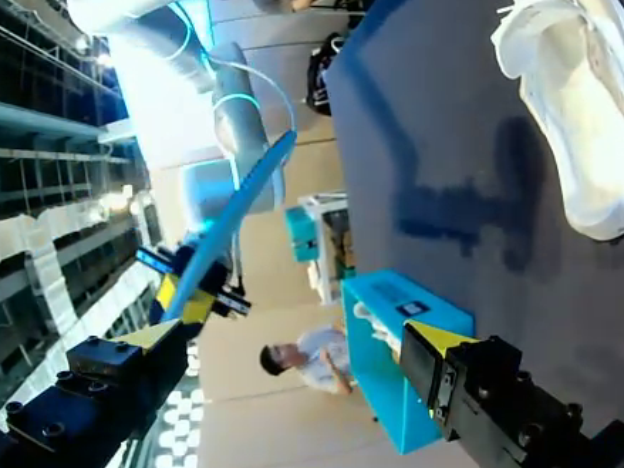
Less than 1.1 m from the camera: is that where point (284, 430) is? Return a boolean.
false
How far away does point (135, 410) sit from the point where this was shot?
roughly 0.06 m
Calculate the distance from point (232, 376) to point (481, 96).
roughly 2.70 m
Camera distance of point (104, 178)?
roughly 5.48 m
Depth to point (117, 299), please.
roughly 5.11 m
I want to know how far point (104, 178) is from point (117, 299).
roughly 2.70 m
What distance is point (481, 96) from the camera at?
roughly 0.34 m
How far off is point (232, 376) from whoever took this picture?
roughly 2.41 m
